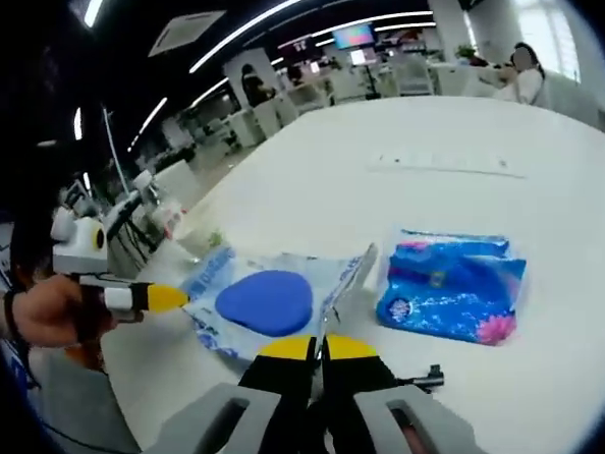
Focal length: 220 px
Query: Range to the blue tissue pack located at 450,284 (centimeters)?
Result: Approx. 14.9 centimetres
Query: I need to know if point 464,315 is closer than 6 centimetres to the camera.
Result: No
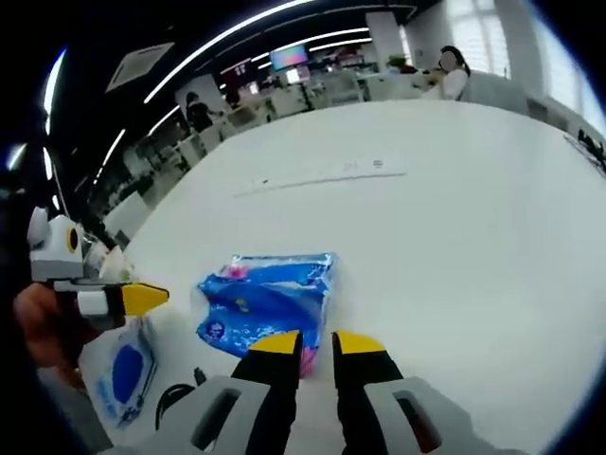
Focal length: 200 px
Query: Range to point 281,231 (centimeters)?
Result: Approx. 24.8 centimetres
Query: I need to know if the white table located at 454,218 is closer than 30 centimetres to the camera.
Result: Yes
